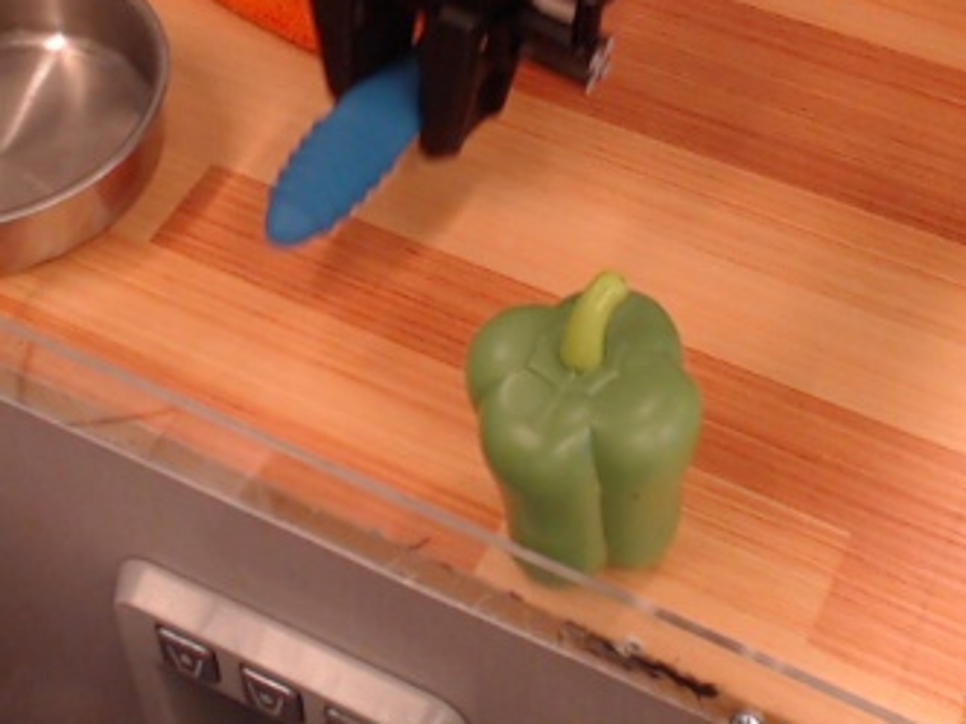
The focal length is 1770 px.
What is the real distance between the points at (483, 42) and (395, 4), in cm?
4.7
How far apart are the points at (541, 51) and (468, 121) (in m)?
0.030
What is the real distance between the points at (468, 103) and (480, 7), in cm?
2.8
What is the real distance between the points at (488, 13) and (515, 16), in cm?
0.8
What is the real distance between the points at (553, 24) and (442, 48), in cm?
2.7
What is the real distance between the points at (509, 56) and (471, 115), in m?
0.022
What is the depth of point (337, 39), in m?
0.445
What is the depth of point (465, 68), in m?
0.422
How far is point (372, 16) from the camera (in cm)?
44.9
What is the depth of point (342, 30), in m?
0.441
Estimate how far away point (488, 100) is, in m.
0.456
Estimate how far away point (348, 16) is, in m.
0.437
